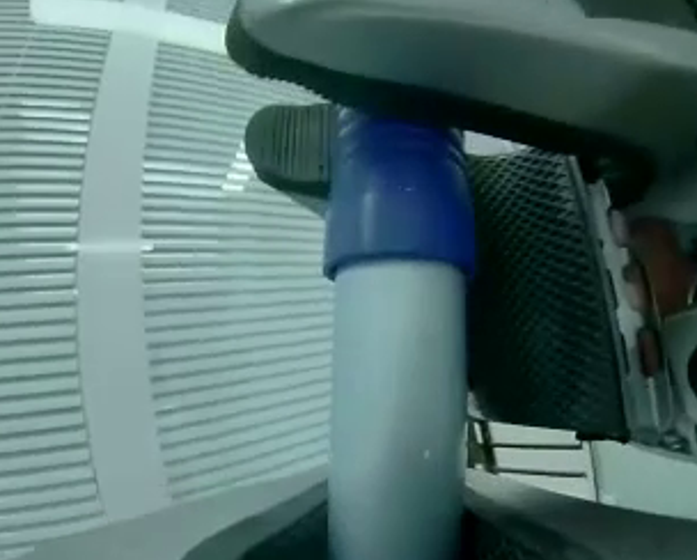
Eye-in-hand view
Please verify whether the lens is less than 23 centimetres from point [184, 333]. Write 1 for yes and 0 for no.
0
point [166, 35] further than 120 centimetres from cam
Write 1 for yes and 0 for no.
0
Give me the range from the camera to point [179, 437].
44.5 centimetres
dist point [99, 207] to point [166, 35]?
42.2 centimetres
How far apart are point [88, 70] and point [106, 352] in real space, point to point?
50.4 centimetres
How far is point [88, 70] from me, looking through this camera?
49.9 centimetres
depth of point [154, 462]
41.3 centimetres
